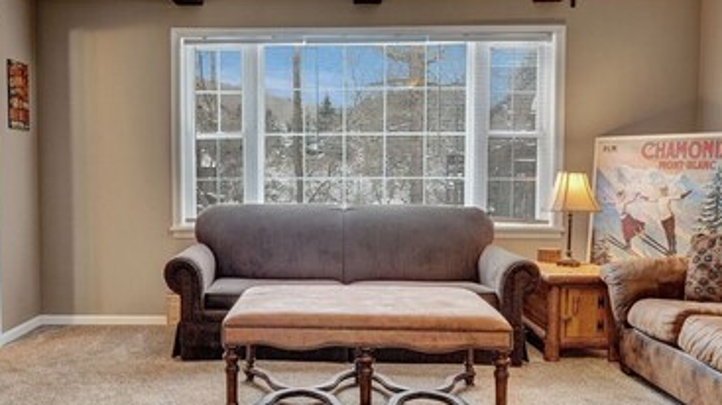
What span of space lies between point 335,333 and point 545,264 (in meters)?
2.00

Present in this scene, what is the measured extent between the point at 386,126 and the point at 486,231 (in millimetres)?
1066

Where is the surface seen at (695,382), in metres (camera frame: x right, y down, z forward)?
(1.44, 0.78, 2.87)

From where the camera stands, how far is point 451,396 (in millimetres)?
2883

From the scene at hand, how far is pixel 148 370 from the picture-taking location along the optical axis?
340 centimetres

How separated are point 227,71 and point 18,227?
1828 mm

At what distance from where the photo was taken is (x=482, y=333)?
259 centimetres

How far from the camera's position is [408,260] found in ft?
13.5

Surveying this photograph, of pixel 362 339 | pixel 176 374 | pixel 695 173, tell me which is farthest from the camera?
pixel 695 173

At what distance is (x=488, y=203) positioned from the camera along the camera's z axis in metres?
4.70

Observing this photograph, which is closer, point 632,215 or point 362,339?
point 362,339

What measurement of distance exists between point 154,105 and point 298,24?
119 centimetres

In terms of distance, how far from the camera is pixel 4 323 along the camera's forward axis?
3931mm

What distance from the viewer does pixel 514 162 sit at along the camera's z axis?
471cm

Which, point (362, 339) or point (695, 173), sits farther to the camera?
point (695, 173)

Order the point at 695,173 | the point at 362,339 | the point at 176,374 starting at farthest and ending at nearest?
1. the point at 695,173
2. the point at 176,374
3. the point at 362,339

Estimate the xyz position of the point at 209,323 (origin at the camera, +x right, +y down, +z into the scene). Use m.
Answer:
(-0.88, 0.70, 3.54)

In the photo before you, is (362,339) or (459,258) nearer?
(362,339)

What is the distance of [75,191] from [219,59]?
1433mm

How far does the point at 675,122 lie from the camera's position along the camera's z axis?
470cm

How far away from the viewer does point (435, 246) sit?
13.6 feet

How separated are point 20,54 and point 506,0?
344cm

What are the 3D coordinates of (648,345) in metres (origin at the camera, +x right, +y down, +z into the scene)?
(1.42, 0.71, 3.28)
